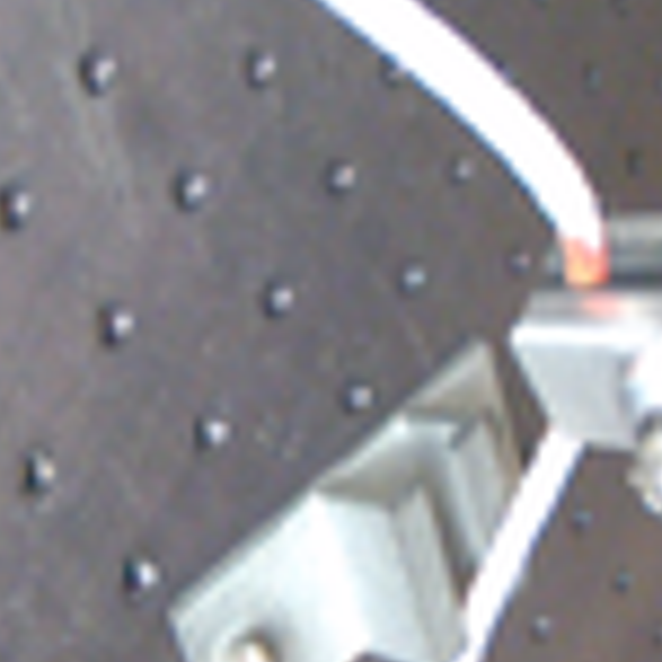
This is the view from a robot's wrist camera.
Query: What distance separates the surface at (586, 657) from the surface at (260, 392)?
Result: Roughly 11.5cm in a straight line.
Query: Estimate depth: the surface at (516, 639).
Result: 22.1cm from the camera.
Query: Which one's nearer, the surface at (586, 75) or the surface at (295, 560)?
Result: The surface at (295, 560) is the nearer one.
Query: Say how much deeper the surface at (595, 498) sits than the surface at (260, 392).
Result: Roughly 5.9cm.
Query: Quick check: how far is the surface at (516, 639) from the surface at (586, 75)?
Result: About 11.5cm apart.
